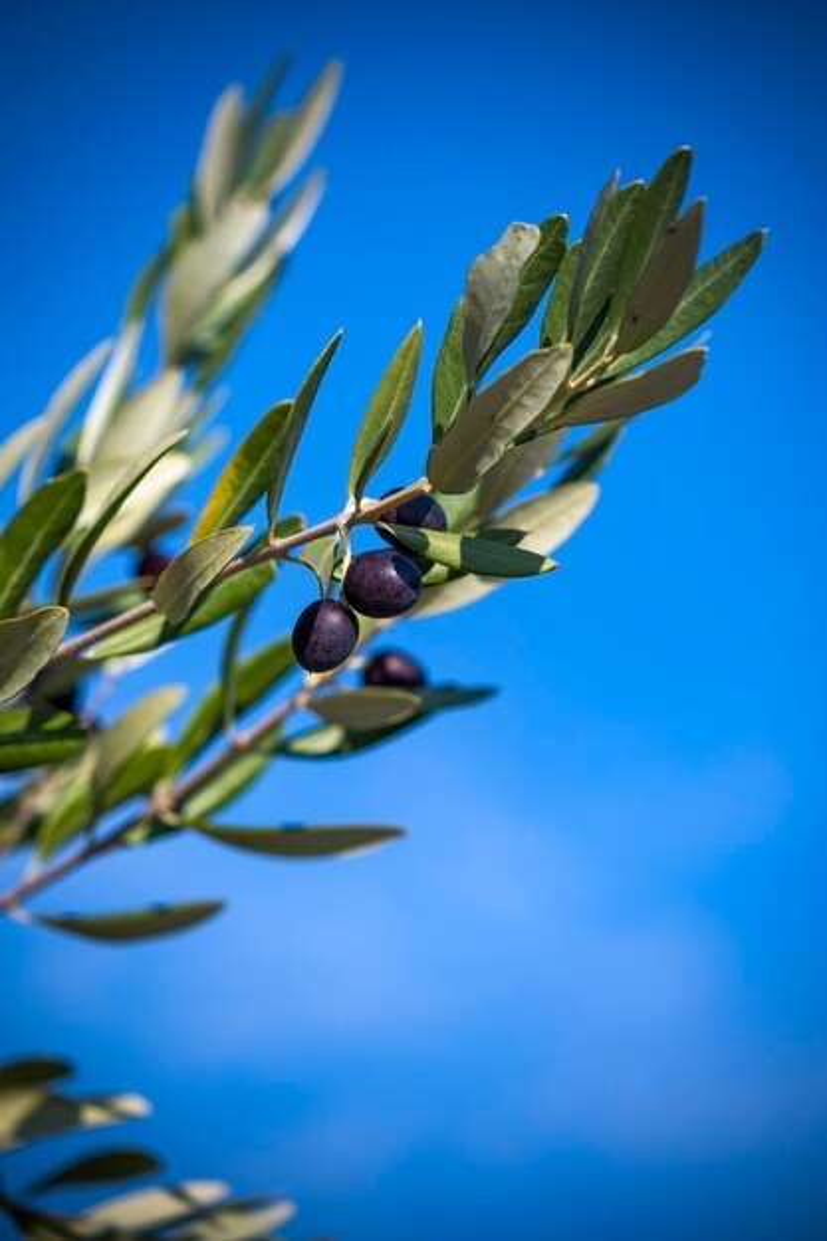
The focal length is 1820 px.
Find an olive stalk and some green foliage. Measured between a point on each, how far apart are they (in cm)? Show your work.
Olive stalk: pixel (248, 562), depth ≈ 41.8 cm
Green foliage: pixel (385, 413), depth ≈ 40.1 cm
Offset across the image ≈ 4.5 cm
Depth offset = 41.8 - 40.1 = 1.7 cm
Straight-line distance = √(offset across the image² + depth offset²) = √(4.5² + 1.7²) = 4.8 cm
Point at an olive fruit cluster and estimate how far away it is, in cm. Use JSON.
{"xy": [367, 597], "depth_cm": 39.8}
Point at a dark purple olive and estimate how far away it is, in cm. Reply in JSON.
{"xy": [381, 583], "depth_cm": 39.6}
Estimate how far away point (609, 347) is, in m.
0.397
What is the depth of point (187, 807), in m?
0.582
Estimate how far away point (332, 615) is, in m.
0.403
